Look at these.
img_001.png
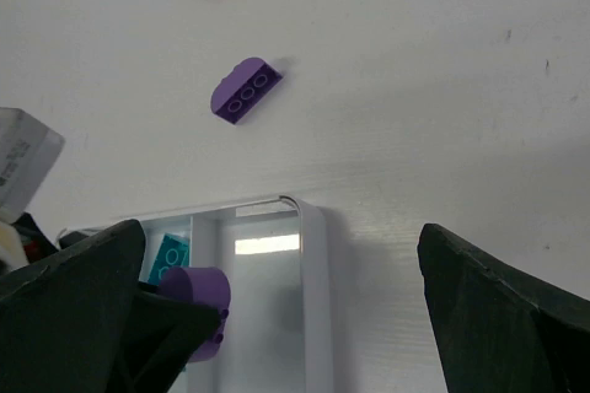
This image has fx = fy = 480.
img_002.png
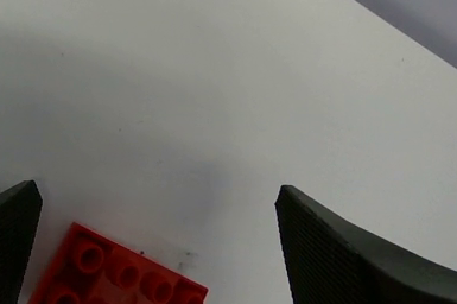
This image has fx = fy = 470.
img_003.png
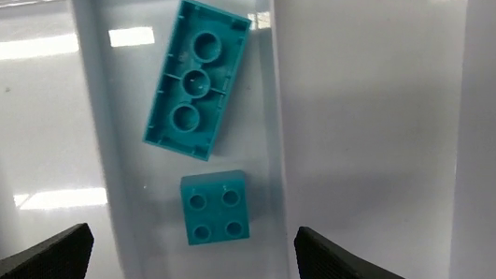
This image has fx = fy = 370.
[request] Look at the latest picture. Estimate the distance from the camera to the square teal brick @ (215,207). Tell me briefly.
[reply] About 7.0 in from the camera.
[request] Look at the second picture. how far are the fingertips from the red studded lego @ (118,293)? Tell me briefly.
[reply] About 1.5 in.
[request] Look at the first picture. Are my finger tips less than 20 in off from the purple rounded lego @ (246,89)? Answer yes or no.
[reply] Yes
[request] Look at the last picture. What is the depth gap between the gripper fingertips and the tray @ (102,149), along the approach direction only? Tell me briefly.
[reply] 1.6 in ahead.
